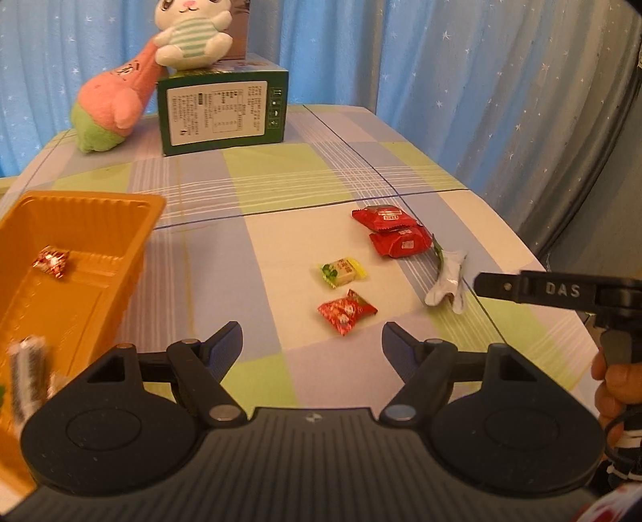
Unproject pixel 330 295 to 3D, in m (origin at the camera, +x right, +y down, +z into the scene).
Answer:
(0.017, 0.039, 0.280)

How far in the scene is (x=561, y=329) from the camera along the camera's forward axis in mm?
273

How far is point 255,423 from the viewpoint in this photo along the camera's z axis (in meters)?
0.056

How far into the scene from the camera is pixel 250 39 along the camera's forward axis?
21.58 inches

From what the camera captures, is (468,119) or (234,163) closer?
(234,163)

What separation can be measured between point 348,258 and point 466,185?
919 millimetres

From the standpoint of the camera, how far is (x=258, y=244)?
31.3cm

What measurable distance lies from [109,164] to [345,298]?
426mm

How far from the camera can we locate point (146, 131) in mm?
476

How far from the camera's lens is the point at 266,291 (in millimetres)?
273

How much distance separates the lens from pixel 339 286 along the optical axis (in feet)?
0.943

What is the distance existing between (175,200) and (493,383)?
370 millimetres

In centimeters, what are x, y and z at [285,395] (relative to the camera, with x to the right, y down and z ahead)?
(-2.1, 10.6, 20.6)

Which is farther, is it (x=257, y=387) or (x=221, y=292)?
(x=221, y=292)

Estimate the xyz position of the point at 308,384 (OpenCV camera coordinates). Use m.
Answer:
(-0.003, 0.101, 0.215)

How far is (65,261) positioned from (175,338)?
0.540 feet

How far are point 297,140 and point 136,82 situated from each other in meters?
0.321

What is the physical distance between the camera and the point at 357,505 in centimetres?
3.5

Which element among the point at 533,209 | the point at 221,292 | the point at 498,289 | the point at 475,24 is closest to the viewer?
the point at 498,289

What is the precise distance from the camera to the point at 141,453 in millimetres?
41

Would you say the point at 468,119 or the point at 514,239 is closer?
the point at 514,239

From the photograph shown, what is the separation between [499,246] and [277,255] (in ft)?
1.022

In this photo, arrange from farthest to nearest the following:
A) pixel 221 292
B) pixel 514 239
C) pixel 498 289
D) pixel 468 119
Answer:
pixel 468 119
pixel 514 239
pixel 221 292
pixel 498 289
